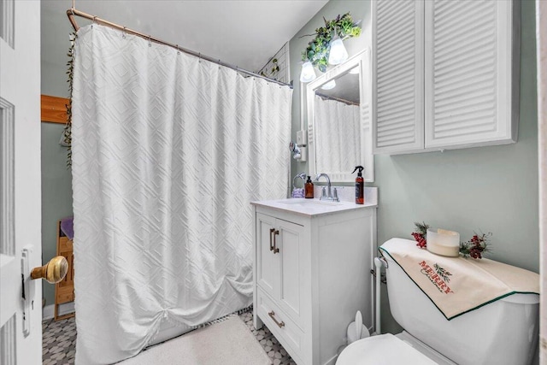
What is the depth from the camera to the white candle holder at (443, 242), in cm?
87.3
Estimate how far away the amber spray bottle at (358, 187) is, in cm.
133.4
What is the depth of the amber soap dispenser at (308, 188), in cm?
178.6
